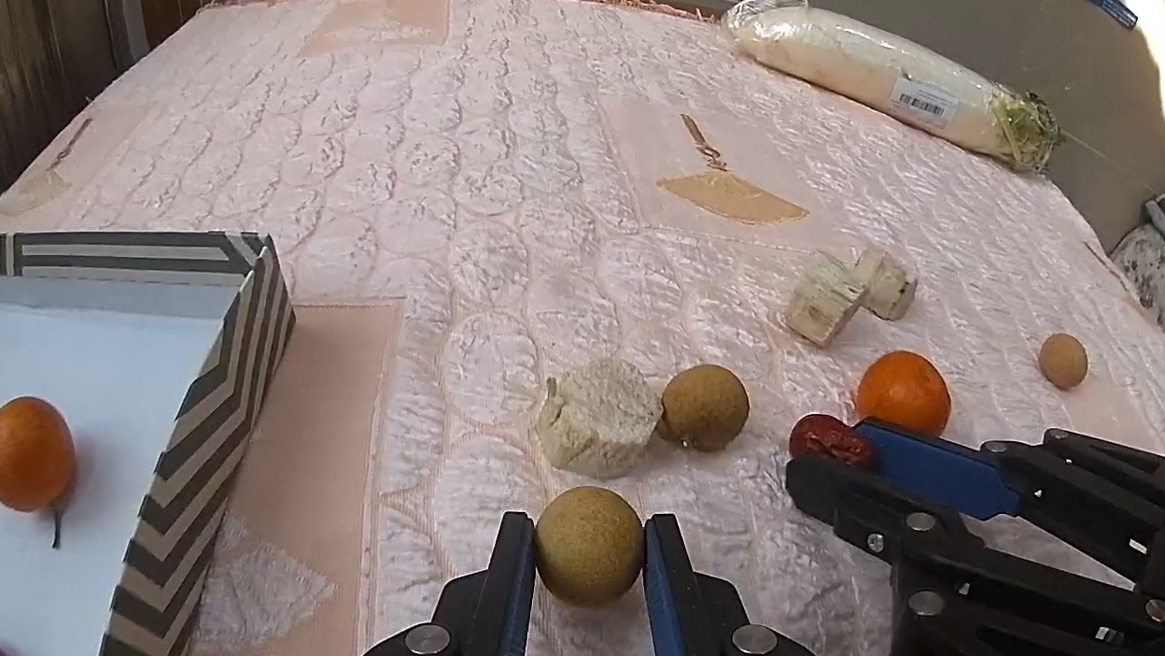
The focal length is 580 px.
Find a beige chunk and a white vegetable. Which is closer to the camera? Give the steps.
Beige chunk: at (600, 412), depth ≈ 14.7 cm
White vegetable: at (901, 78), depth ≈ 34.5 cm
Comparison: 14.7 < 34.5
Closer to the camera: beige chunk
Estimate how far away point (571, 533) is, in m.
0.113
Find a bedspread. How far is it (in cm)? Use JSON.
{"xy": [460, 159], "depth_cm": 23.9}
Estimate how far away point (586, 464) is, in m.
0.150
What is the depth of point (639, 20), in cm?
41.5
